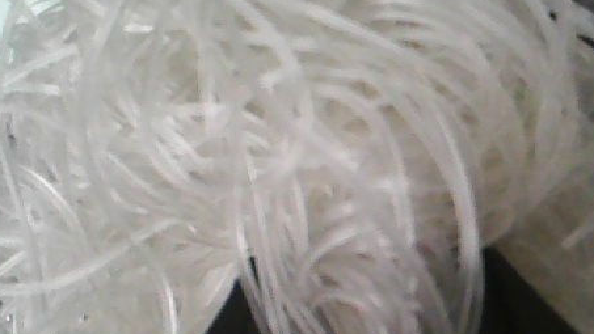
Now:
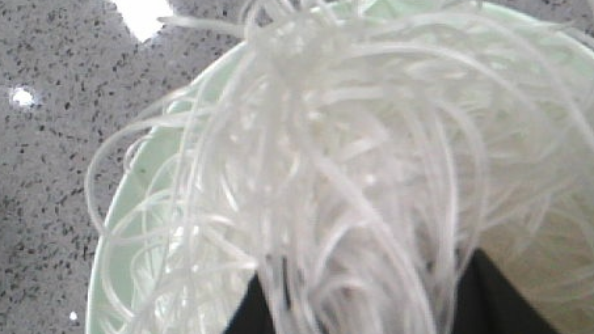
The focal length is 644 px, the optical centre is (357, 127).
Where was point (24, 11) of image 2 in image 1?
out of view
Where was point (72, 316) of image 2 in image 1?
out of view
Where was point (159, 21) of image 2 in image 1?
out of view
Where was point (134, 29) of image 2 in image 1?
out of view
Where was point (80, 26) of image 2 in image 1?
out of view
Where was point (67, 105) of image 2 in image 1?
out of view
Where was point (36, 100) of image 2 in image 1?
out of view
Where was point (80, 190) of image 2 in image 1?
out of view
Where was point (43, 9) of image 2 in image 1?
out of view
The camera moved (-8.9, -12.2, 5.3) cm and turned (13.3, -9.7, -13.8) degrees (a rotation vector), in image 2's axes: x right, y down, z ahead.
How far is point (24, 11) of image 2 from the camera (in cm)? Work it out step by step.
Same point in image 1: out of view, so can't triangulate
Depth ≈ 27.2 cm
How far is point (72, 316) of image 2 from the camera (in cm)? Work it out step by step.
Same point in image 1: out of view, so can't triangulate
Depth ≈ 22.7 cm
